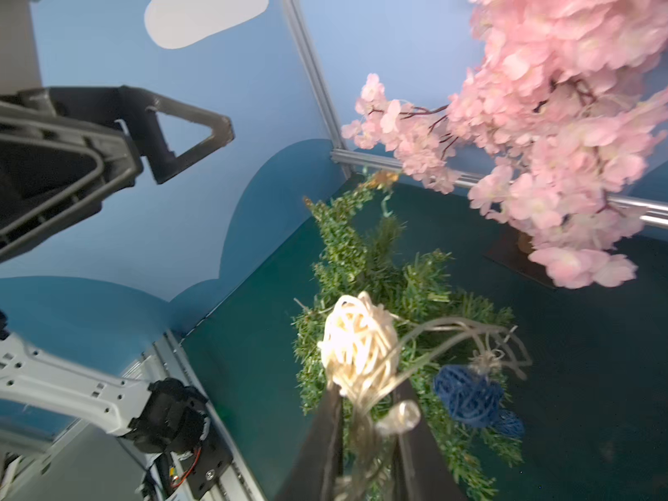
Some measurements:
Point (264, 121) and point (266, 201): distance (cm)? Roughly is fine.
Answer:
22 centimetres
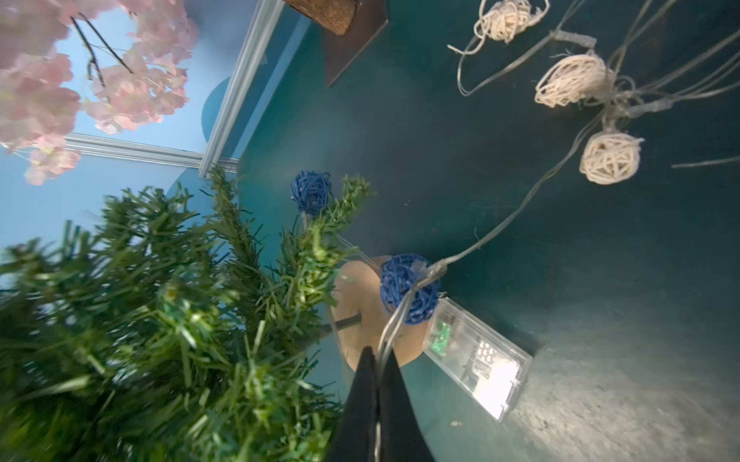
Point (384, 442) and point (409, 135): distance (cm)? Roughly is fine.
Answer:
27 centimetres
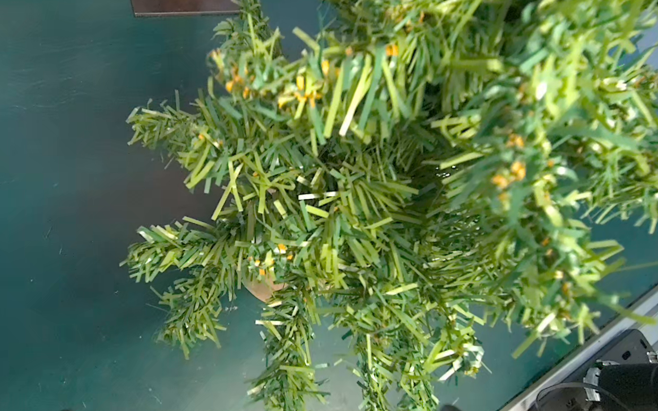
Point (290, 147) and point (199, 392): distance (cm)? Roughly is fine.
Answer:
25 centimetres
